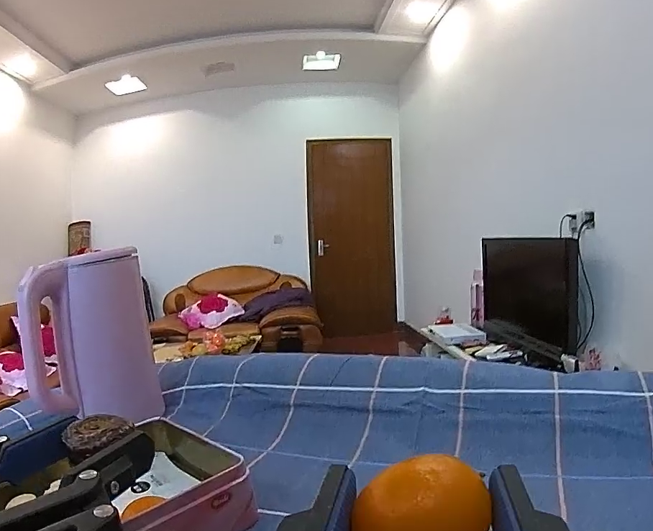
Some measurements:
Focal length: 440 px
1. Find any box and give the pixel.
(198, 514)
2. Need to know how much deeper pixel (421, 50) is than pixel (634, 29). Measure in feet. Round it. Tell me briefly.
Seen from the camera, pixel (421, 50) lies further off than pixel (634, 29) by about 8 ft.
